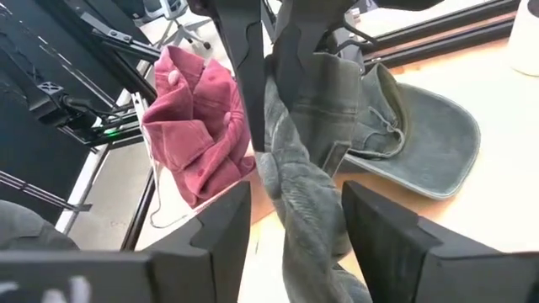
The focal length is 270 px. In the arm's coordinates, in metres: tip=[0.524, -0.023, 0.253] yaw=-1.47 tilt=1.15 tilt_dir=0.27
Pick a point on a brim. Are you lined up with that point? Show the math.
Brim: at (429, 167)
Where the gripper would land, going straight down: (294, 198)
Gap right in the picture ≈ 0.116 m
Gap up in the picture ≈ 0.147 m
Picture right, in the arm's axes = (cos(yaw), sin(yaw)) = (cos(-1.47), sin(-1.47)) = (0.101, -0.995)
Picture up, in the arm's axes = (-sin(yaw), cos(yaw)) = (0.995, 0.101)
Move = gap right × picture right + gap up × picture up = 0.116 × (0.101, -0.995) + 0.147 × (0.995, 0.101) = (0.158, -0.101) m
Target = tip + move = (0.524, -0.023) + (0.158, -0.101) = (0.682, -0.124) m
Distance to move = √(0.158² + (-0.101)²) = 0.188 m
Lined up (within 0.02 m)? 0.188 ≥ 0.02, so no
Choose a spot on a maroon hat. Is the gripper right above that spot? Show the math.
Maroon hat: at (194, 120)
Where the gripper would land, going straight down: (294, 198)
Gap right in the picture ≈ -0.124 m
Gap up in the picture ≈ 0.173 m
Picture right, in the arm's axes = (cos(yaw), sin(yaw)) = (cos(-1.47), sin(-1.47)) = (0.101, -0.995)
Picture up, in the arm's axes = (-sin(yaw), cos(yaw)) = (0.995, 0.101)
Move = gap right × picture right + gap up × picture up = -0.124 × (0.101, -0.995) + 0.173 × (0.995, 0.101) = (0.160, 0.141) m
Target = tip + move = (0.524, -0.023) + (0.160, 0.141) = (0.684, 0.118) m
Distance to move = √(0.160² + 0.141²) = 0.213 m
Lined up (within 0.02 m)? 0.213 ≥ 0.02, so no
